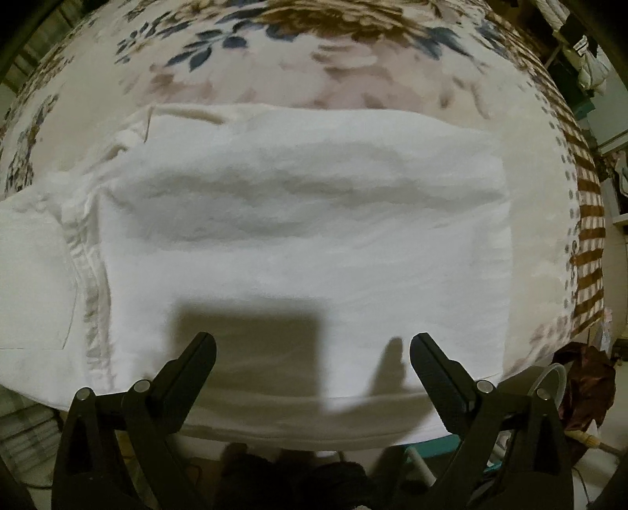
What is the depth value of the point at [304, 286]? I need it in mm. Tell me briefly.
The point at [304, 286] sits 138 mm from the camera.
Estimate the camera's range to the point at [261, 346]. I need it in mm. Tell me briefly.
The estimated depth of the point at [261, 346] from the camera is 138 mm.
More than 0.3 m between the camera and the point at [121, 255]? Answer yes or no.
No.
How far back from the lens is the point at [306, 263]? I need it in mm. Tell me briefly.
The point at [306, 263] lies at roughly 138 mm from the camera.
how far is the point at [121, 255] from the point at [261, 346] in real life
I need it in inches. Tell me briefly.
Measured point to point, the point at [261, 346] and the point at [121, 255] are 4.8 in apart.
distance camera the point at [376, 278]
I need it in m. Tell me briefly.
Measured from the camera, the point at [376, 278] is 0.138 m away.
